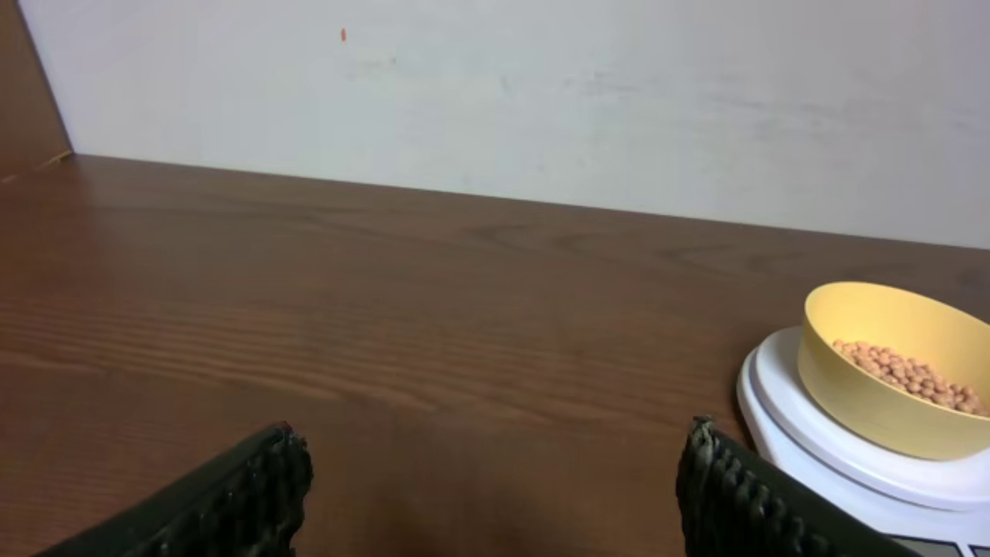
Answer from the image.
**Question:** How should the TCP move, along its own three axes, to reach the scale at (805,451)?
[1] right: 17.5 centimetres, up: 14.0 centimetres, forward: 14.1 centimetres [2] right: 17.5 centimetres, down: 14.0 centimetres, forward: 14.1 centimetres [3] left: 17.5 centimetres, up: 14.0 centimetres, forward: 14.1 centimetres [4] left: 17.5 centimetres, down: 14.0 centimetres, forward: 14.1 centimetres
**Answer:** [2] right: 17.5 centimetres, down: 14.0 centimetres, forward: 14.1 centimetres

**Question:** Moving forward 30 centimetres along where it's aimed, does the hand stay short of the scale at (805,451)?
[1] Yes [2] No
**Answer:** [2] No

